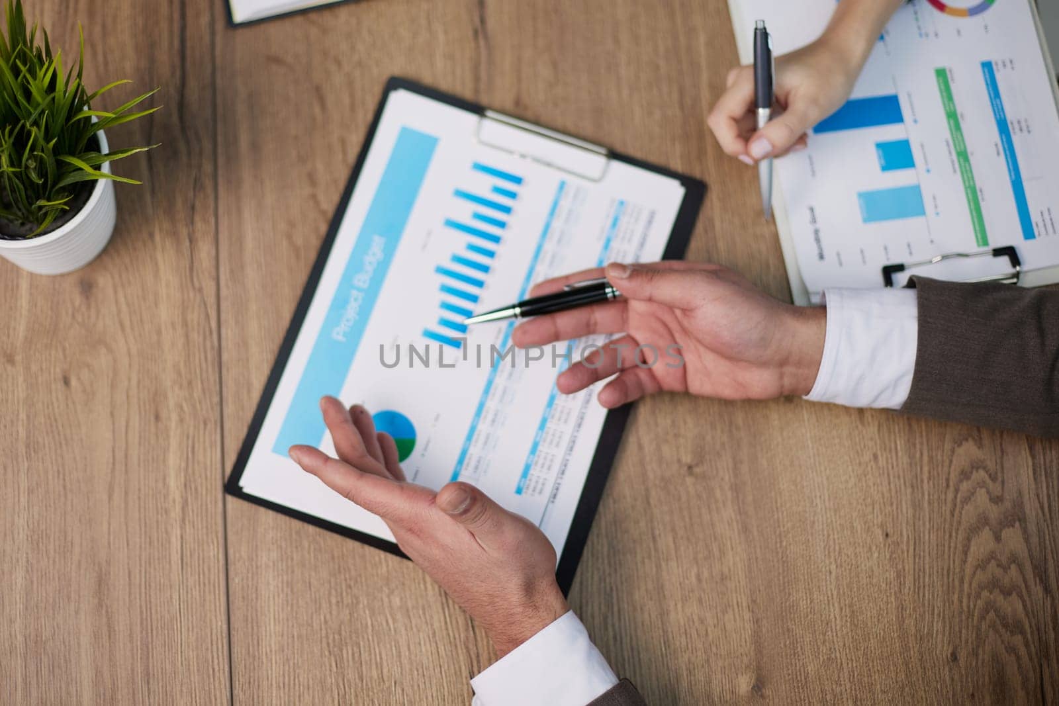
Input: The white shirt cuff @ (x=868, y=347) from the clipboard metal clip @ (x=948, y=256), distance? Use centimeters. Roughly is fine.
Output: roughly 10 centimeters
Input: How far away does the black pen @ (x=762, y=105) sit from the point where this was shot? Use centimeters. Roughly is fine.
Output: roughly 68 centimeters
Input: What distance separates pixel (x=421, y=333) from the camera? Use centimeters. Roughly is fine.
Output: roughly 69 centimeters
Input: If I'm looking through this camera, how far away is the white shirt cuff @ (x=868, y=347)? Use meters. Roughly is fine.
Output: roughly 0.66 meters
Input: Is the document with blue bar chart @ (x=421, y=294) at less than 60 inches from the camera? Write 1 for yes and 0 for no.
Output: 1
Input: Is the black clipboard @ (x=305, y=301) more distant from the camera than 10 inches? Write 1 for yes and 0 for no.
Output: 1
